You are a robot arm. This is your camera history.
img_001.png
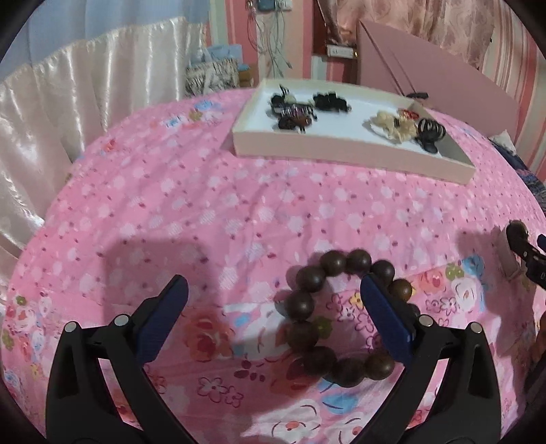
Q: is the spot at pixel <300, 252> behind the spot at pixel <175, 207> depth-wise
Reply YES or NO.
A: NO
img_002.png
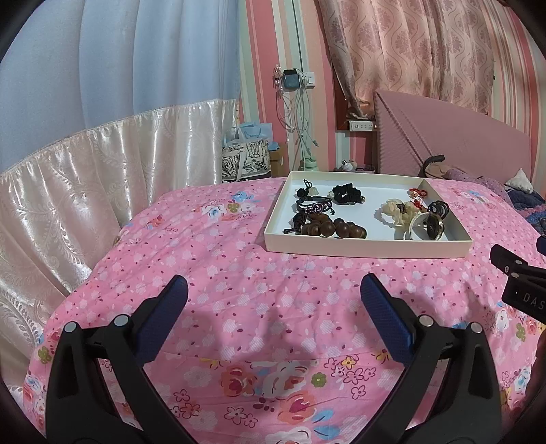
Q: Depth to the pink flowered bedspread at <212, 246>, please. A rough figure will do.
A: 31 cm
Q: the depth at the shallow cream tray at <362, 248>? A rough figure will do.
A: 26 cm
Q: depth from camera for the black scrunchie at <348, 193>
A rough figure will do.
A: 41 cm
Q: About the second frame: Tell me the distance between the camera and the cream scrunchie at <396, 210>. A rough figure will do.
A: 33 cm
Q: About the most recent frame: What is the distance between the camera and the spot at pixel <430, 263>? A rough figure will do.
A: 23 cm
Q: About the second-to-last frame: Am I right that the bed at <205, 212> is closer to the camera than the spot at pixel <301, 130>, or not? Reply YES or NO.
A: YES
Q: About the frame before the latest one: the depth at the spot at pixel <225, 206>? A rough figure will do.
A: 18 cm
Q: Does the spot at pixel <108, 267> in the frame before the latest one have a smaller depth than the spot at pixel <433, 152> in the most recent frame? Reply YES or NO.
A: YES
